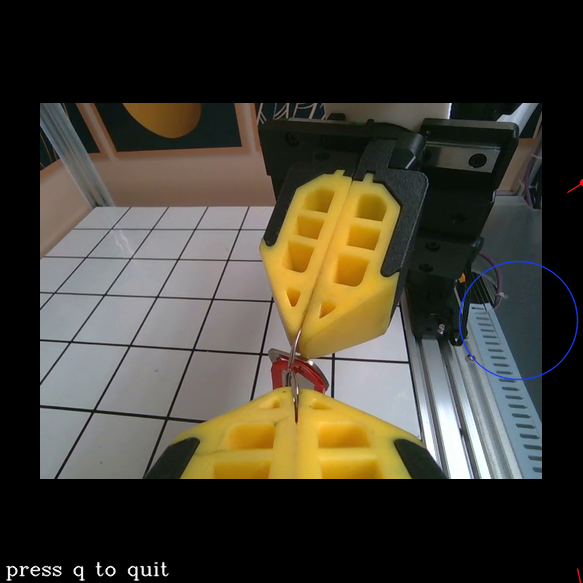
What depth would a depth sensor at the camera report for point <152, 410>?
387 millimetres.

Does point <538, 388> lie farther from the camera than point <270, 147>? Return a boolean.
True

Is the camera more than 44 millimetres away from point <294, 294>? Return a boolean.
True

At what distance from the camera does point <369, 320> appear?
108 millimetres.

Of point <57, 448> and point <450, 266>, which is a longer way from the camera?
Point <57, 448>.

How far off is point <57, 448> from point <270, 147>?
426 millimetres.

